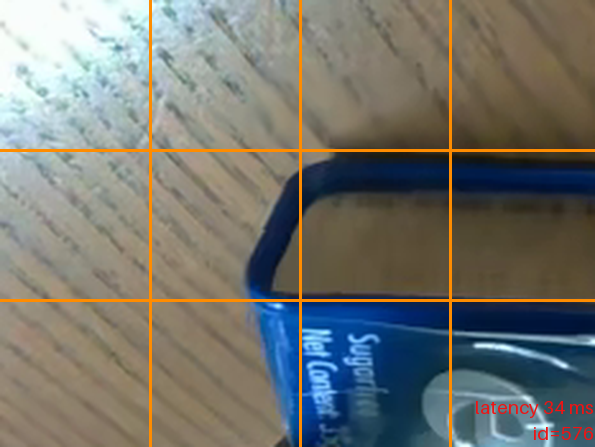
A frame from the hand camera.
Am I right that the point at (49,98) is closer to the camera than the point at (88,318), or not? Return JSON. {"answer": true}
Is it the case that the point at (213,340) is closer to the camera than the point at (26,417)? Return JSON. {"answer": true}
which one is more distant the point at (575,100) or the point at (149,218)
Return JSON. {"answer": "point at (149,218)"}
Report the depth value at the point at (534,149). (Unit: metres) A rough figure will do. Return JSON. {"answer_m": 0.08}
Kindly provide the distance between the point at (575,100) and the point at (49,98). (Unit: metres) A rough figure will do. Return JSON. {"answer_m": 0.05}
